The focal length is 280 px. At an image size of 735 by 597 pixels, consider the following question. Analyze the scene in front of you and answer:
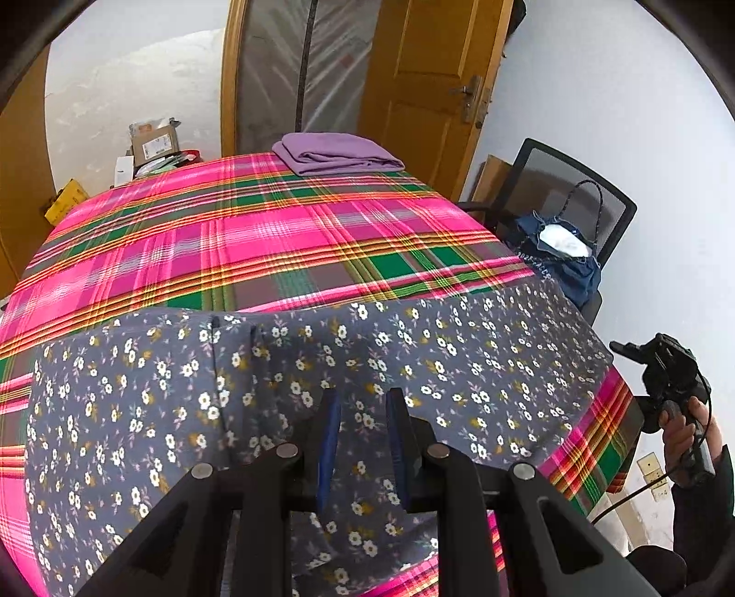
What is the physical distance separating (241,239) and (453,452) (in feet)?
0.939

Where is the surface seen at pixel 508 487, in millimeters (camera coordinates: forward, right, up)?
(60, 40, -46)

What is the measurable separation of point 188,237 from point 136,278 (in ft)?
0.266

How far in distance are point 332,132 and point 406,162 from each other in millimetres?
701

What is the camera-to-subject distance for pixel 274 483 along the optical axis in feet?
0.199

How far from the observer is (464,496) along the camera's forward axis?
0.183 feet

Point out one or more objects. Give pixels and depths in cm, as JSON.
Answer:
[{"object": "plaid-covered bed", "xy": [257, 239], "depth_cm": 27.9}, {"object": "folded purple cloth", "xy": [336, 152], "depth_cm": 44.4}, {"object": "floral garment", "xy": [285, 395], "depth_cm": 16.2}]

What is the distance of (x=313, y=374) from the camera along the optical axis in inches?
6.88

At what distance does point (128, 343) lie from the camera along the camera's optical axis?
0.136m

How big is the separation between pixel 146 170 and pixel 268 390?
1.225m

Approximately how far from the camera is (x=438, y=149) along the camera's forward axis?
0.880 metres

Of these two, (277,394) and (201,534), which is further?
(277,394)

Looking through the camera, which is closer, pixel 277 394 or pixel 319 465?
pixel 319 465

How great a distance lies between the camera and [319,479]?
0.067m

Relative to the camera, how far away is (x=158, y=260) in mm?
239

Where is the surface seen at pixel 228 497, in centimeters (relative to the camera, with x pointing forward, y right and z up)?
(6.0, -3.8, -4.9)

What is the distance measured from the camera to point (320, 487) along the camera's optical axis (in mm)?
65
